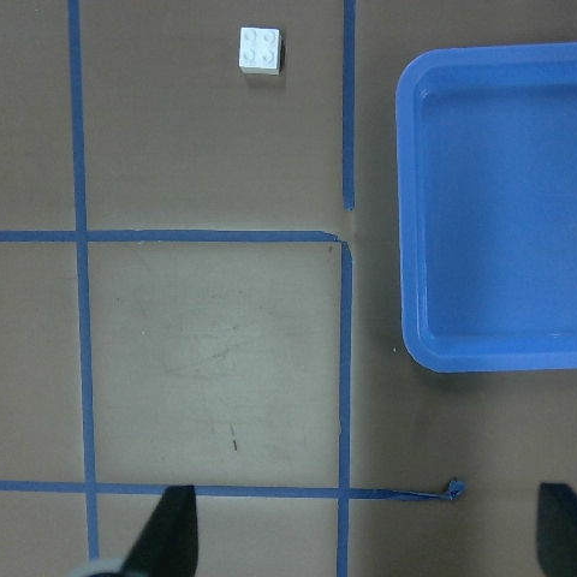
From the hand's current position, the blue tray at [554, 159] is to the right.
Measured along the approach axis, the fingertips are short of the blue tray by 33.4 centimetres.
In the tool frame, the up-or-down offset from the tool line to the blue tray is 13.6 centimetres up.
